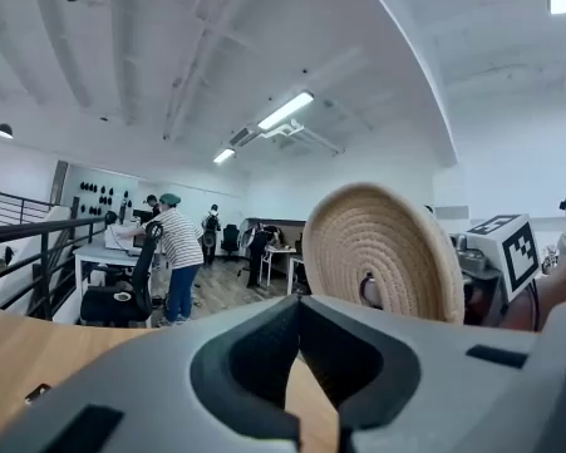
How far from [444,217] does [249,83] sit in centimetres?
346.1

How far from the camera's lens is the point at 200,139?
15.882ft

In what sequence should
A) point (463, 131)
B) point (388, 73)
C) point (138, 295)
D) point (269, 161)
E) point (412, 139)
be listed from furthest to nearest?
1. point (269, 161)
2. point (412, 139)
3. point (463, 131)
4. point (138, 295)
5. point (388, 73)

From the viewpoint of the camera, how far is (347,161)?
3319mm

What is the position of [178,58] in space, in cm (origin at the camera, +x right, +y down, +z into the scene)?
(-161.8, -246.0, 200.3)

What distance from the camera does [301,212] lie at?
416.7 cm

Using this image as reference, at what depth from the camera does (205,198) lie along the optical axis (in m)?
5.608

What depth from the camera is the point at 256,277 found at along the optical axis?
3.750 meters

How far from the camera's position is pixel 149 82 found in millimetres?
2507

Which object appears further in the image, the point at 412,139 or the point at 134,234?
the point at 412,139

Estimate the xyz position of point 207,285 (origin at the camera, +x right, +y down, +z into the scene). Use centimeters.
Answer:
(-138.3, 110.2, 335.9)

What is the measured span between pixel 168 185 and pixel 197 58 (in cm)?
403.9

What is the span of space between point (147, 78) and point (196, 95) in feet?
3.236

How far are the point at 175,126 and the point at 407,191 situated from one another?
5.121m

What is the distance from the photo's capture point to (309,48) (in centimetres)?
173.0

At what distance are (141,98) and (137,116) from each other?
3.169 ft

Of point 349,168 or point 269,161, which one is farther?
point 269,161

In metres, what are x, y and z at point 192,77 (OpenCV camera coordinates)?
(-1.498, -2.351, 2.348)

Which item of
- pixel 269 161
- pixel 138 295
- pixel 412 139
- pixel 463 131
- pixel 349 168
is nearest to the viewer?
pixel 138 295

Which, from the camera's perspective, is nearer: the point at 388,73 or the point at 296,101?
the point at 388,73

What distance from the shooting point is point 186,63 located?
2.106 metres

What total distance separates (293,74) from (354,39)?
6.708 ft

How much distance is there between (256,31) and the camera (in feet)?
5.180
